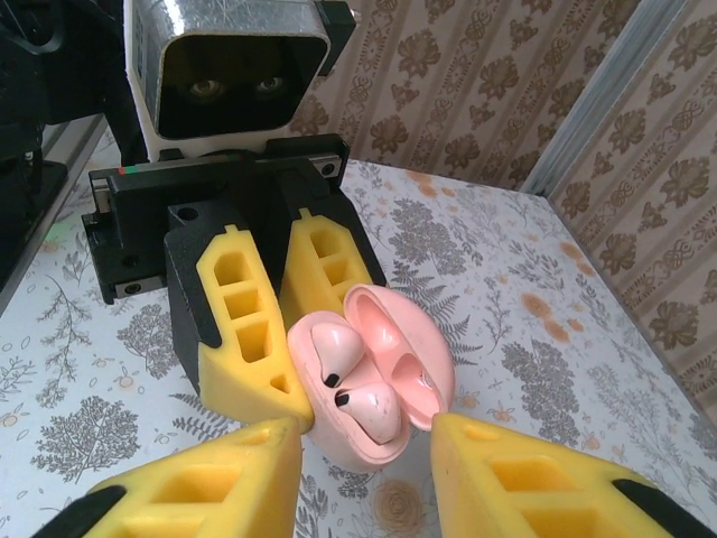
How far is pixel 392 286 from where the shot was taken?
50.3 cm

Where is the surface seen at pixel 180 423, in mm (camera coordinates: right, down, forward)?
(-136, 116, 326)

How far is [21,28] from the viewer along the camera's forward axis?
0.634 ft

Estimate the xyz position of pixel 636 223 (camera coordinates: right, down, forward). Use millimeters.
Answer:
(418, -68, 659)

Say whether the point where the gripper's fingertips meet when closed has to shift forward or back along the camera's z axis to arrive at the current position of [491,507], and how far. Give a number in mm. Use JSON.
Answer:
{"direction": "back", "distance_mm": 36}

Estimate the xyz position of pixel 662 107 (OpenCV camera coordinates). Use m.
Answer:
(0.447, -0.240, 0.642)

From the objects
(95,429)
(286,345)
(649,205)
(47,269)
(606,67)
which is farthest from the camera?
(606,67)

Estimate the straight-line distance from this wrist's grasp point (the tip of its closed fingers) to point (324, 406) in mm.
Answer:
30

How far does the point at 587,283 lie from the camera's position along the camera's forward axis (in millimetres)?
631

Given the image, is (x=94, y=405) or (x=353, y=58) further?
(x=353, y=58)

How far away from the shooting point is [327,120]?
0.715 meters

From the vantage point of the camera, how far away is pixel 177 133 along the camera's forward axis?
12.7 centimetres

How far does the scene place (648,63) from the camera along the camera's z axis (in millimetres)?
676

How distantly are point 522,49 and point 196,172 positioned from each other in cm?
68.6

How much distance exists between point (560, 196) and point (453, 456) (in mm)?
846

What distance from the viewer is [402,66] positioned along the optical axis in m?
0.670

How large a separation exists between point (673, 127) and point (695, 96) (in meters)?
0.043

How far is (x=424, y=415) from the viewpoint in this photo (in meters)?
0.124

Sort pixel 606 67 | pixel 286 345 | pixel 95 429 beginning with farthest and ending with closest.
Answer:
pixel 606 67, pixel 95 429, pixel 286 345

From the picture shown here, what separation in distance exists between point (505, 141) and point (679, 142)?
0.868ft

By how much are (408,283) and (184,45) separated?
437 millimetres

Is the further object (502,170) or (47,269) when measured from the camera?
(502,170)

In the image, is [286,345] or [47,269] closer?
[286,345]

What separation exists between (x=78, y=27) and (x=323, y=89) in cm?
52.3

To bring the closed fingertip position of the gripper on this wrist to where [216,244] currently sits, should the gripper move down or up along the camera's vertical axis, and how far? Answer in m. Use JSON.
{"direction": "up", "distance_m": 0.043}

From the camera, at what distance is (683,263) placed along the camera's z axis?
582 millimetres

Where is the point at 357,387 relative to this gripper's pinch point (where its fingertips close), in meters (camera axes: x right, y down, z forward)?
(-0.002, -0.002, 0.031)
